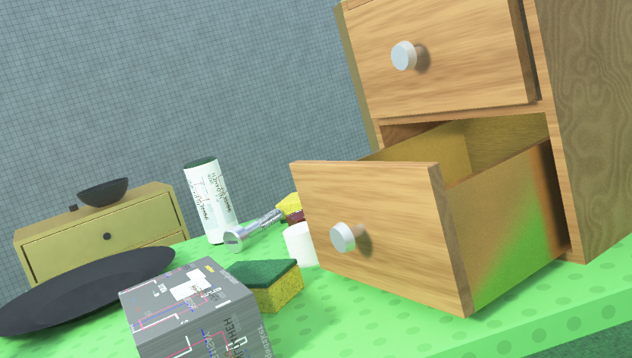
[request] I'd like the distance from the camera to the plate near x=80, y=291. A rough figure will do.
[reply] 80 centimetres
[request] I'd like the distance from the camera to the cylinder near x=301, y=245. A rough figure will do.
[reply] 63 centimetres
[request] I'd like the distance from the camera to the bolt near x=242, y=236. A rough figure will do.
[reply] 76 centimetres
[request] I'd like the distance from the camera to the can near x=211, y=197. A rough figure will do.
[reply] 82 centimetres
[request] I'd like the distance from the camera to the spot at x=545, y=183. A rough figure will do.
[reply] 45 centimetres
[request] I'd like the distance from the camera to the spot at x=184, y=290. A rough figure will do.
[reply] 47 centimetres
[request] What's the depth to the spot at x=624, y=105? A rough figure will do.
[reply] 48 centimetres
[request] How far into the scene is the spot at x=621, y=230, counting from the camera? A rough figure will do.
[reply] 48 centimetres
